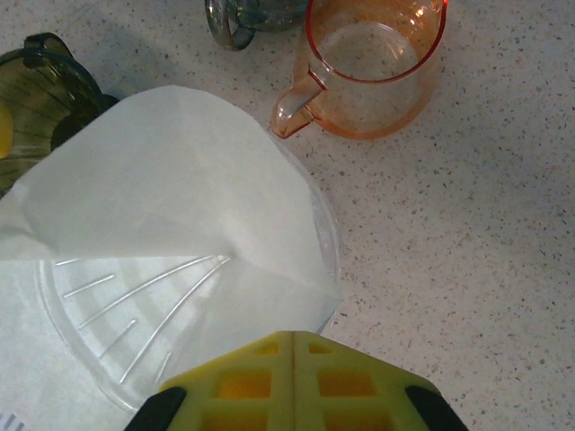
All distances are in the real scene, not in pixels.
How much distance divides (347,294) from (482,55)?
0.208 m

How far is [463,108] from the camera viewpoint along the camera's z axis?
10.41 inches

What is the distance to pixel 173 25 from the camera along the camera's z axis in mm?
293

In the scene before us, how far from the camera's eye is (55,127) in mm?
273

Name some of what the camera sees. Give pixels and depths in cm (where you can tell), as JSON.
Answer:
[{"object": "clear plastic dripper", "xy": [99, 333]}, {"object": "white paper coffee filter", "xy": [171, 189]}, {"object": "dark green dripper", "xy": [36, 82], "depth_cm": 23.7}, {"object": "orange glass pitcher", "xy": [372, 62]}]

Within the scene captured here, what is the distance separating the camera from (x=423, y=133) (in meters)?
0.268

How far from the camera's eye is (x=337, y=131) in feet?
0.851

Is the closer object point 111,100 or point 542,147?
point 542,147

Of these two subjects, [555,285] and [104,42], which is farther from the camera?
[104,42]

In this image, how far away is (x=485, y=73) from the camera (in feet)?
0.861

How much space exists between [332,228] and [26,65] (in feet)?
0.771

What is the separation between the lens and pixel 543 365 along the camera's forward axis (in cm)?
25.7

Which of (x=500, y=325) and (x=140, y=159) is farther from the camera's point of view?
(x=500, y=325)

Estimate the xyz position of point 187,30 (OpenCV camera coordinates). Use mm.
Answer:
(-85, -157, 292)

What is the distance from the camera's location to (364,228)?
0.898ft

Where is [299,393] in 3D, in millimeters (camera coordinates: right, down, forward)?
(2, 31, 61)

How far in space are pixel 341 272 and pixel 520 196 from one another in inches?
5.70

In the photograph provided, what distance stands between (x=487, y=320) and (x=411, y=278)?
64 mm
